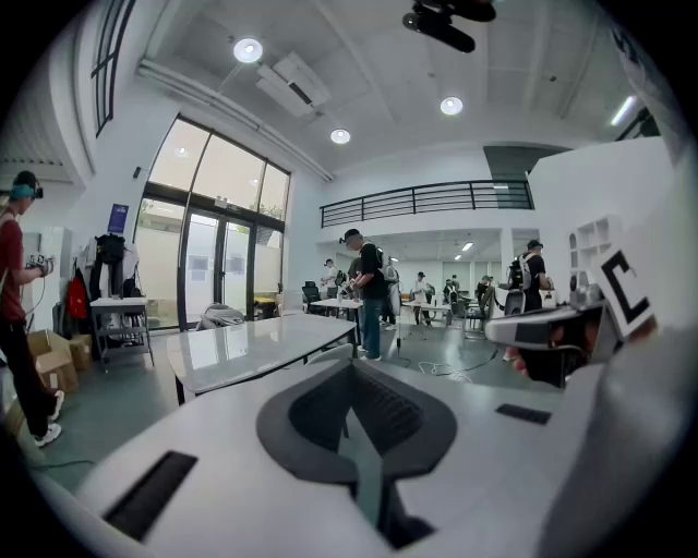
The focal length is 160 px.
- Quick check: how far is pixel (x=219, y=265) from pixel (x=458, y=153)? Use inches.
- 272.7 in.
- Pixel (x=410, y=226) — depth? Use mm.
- 4053 mm.
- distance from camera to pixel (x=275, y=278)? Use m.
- 4.479 m.
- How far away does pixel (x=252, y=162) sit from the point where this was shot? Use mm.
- 3549 mm.
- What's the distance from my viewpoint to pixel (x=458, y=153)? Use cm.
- 353.7 cm.
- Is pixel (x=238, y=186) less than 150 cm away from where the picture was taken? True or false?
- False.
